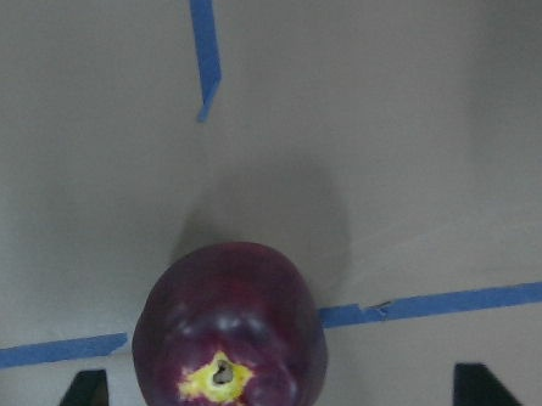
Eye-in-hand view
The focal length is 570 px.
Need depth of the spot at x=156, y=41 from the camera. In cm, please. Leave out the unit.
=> 25
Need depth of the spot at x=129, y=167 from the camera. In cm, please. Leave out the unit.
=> 26
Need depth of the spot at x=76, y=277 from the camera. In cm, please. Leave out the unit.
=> 26
